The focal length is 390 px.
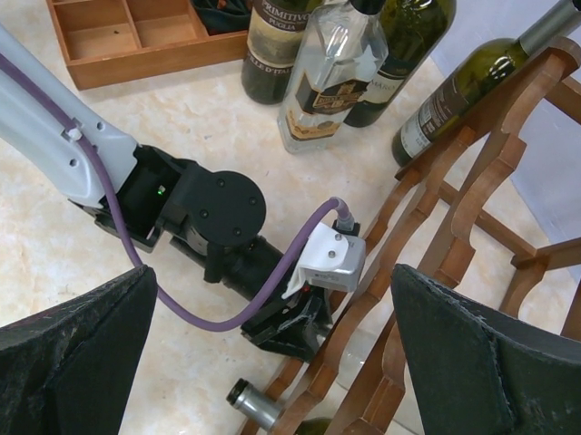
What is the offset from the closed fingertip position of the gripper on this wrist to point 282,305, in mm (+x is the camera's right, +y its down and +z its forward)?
(-1, 55, 191)

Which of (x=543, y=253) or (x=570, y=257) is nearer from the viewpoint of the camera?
(x=570, y=257)

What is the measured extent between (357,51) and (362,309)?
231 mm

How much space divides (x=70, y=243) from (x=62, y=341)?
16.01 inches

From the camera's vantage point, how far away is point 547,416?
0.211 ft

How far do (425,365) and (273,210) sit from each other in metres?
0.393

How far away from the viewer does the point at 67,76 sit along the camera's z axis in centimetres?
49.5

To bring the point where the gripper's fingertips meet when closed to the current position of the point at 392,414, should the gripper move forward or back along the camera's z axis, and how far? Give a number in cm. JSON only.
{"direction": "forward", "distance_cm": 5.4}

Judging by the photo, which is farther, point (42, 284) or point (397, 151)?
point (397, 151)

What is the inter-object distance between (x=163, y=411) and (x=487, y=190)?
376 mm

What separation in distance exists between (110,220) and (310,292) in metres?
0.178

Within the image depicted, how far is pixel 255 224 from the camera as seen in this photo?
29.9 centimetres

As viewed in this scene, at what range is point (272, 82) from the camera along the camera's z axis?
492 mm

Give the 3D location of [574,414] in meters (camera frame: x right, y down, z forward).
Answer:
(0.043, 0.030, 0.059)

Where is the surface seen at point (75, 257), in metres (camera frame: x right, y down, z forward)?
(-0.241, 0.045, 0.434)

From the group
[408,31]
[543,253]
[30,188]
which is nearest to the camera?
[408,31]

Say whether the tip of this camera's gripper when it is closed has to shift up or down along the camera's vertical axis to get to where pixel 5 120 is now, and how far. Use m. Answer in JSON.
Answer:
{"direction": "up", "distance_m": 0.083}

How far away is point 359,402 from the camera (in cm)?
21.2

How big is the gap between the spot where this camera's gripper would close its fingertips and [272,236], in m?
0.342

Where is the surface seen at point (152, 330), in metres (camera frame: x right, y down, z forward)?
(-0.153, 0.125, 0.429)

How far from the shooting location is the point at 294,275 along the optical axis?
1.045ft

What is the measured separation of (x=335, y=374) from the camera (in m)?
0.312

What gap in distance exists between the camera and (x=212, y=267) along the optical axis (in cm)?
32.8

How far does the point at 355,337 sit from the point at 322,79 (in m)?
0.300

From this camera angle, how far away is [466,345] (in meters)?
0.092

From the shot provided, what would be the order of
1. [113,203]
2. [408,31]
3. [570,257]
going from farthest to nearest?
[570,257] > [408,31] > [113,203]

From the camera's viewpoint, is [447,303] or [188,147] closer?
[447,303]
